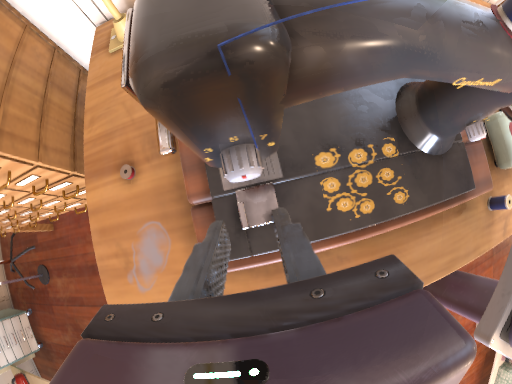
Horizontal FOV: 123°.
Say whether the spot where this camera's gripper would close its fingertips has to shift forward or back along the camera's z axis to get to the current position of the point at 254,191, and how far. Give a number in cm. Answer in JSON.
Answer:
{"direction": "forward", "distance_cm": 4.9}

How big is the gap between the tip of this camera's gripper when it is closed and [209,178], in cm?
8.2

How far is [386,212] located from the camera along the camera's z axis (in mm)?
225

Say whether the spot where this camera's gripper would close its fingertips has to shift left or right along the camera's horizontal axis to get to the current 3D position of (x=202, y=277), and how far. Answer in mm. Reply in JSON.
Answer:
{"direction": "left", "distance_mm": 21}

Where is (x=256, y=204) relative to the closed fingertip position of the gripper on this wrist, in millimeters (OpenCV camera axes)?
(5, -16, 48)

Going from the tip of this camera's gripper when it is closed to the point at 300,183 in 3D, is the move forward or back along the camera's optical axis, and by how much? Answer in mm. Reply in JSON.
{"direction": "forward", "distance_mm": 50}

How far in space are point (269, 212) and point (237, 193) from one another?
36 millimetres

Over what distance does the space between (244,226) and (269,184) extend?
0.155 feet

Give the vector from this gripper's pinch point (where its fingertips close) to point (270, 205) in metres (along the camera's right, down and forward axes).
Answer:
(0.018, -0.015, 0.047)

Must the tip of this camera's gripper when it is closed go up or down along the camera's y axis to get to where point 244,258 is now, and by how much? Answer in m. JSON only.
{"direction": "down", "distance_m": 0.041}

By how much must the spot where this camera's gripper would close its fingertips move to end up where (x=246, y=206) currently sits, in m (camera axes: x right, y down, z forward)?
(-0.005, -0.014, 0.048)

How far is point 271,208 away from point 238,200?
0.033 m

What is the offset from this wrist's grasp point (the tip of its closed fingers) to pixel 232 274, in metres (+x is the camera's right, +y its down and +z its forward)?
(-0.025, 0.075, 0.104)

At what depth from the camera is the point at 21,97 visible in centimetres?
26.5

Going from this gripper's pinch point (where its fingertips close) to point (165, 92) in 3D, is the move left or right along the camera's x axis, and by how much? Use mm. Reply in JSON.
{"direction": "left", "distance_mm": 21}

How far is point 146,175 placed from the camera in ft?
1.008

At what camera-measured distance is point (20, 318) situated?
3.212 ft

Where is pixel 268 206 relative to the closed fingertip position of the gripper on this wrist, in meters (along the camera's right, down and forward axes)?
(0.016, -0.014, 0.047)

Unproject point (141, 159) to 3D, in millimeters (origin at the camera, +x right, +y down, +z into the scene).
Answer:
(-162, -46, 310)

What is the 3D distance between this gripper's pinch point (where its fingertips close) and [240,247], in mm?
54
